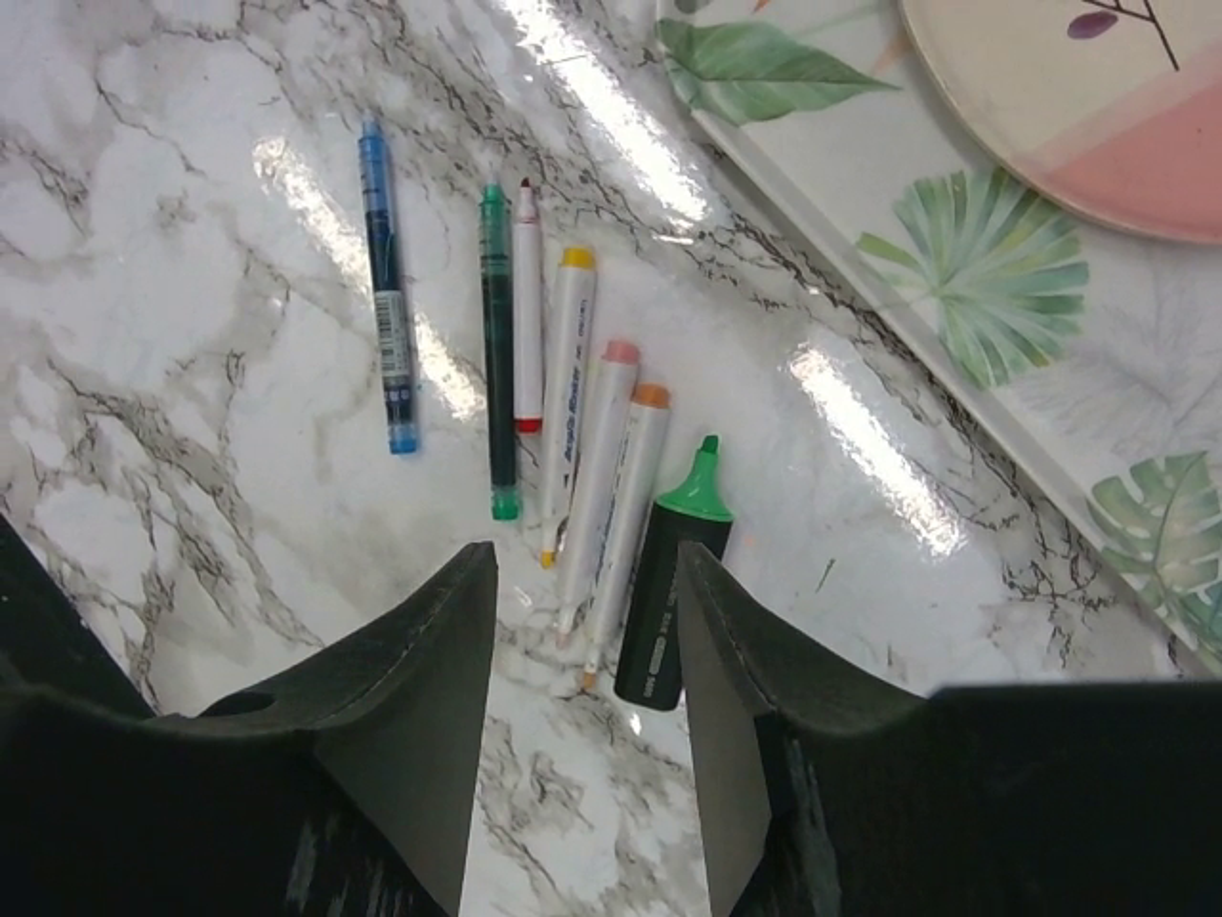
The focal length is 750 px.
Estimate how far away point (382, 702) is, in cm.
7.8
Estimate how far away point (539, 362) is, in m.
0.260
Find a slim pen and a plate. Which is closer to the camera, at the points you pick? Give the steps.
Slim pen: at (493, 211), depth ≈ 25.4 cm
Plate: at (1093, 96), depth ≈ 21.8 cm
Depths: 21.8 < 25.4
Closer: plate
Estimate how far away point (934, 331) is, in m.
0.242
